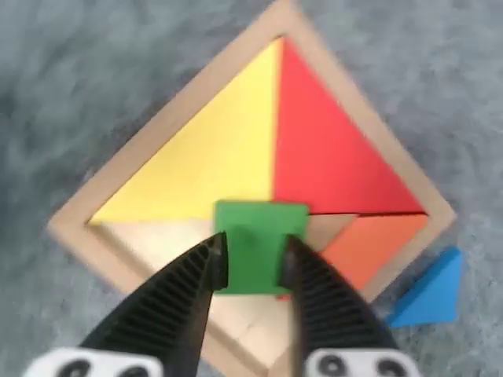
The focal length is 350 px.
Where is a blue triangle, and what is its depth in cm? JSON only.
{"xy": [432, 290], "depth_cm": 16.3}
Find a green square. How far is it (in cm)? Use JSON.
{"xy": [259, 225], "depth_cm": 13.3}
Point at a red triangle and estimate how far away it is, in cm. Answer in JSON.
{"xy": [330, 156], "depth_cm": 14.3}
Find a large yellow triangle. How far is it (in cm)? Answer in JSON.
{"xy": [211, 164], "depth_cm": 13.7}
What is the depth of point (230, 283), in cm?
13.4
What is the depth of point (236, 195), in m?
0.140
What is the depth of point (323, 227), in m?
0.147
